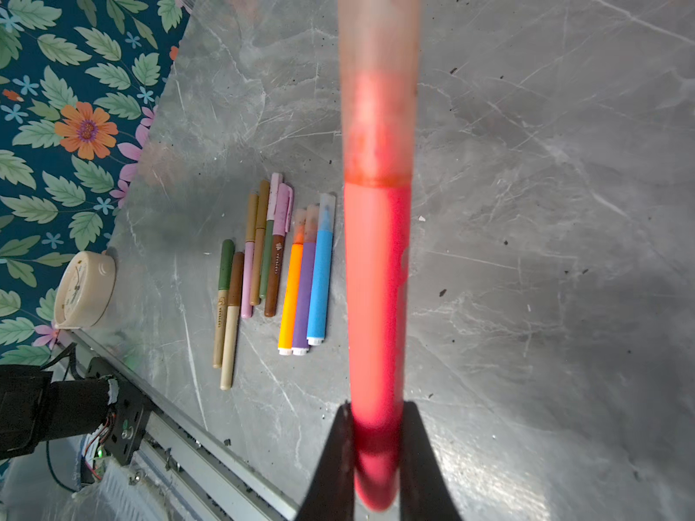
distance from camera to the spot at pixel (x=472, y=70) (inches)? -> About 9.4 inches.
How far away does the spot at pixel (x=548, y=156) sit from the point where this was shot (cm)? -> Roughly 18.9 centimetres.
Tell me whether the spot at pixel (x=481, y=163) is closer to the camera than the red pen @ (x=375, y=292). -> No
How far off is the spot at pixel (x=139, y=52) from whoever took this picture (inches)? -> 27.1 inches, roughly.
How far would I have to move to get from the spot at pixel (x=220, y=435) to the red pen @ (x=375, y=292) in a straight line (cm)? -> I'd say 32.6 centimetres.
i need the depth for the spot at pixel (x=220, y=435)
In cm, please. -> I'd say 31.4 centimetres.
